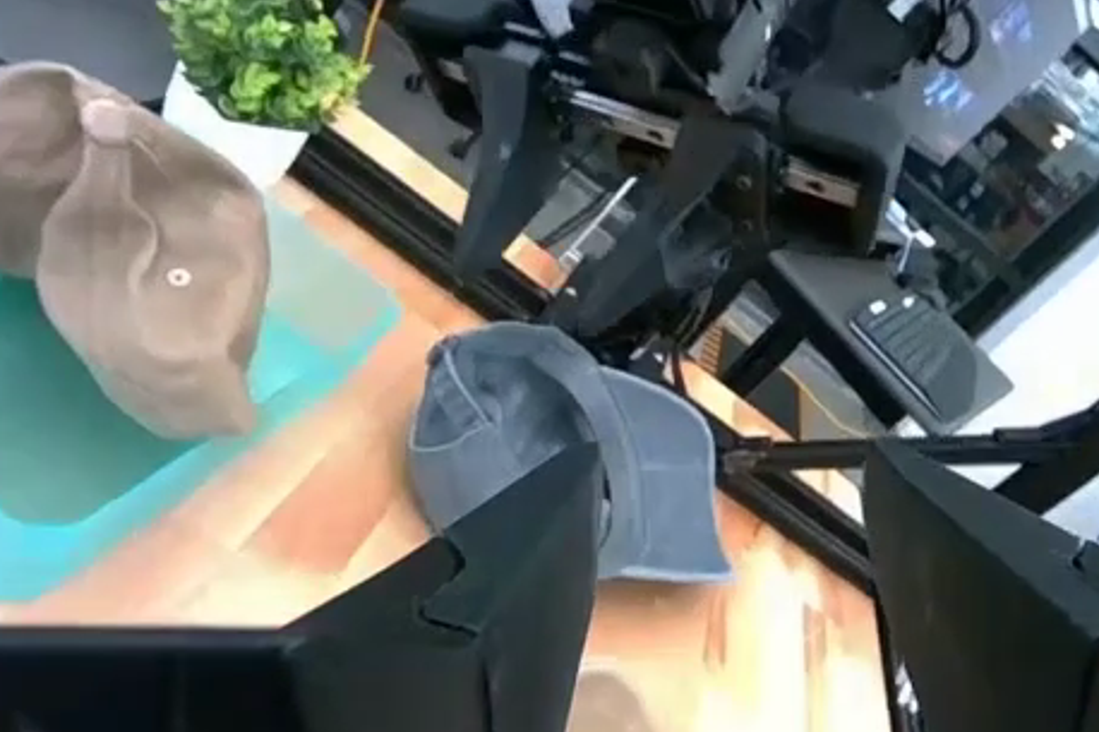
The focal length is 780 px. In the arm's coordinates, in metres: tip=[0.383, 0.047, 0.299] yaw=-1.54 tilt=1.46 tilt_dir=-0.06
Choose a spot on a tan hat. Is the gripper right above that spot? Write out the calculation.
Tan hat: at (106, 243)
Going straight down, the gripper lands: below the image
Offset right in the image ≈ -0.160 m
Offset up in the image ≈ 0.201 m
Image right, in the arm's axes = (cos(yaw), sin(yaw)) = (cos(-1.54), sin(-1.54)) = (0.031, -1.000)
Image up, in the arm's axes = (-sin(yaw), cos(yaw)) = (1.000, 0.031)
Move = offset right * image right + offset up * image up = -0.160 * (0.031, -1.000) + 0.201 * (1.000, 0.031) = (0.196, 0.166) m
Target = tip + move = (0.383, 0.047) + (0.196, 0.166) = (0.579, 0.213) m
Distance to move = sqrt(0.196^2 + 0.166^2) = 0.257 m
Lined up (within 0.02 m)? 0.257 >= 0.02, so no
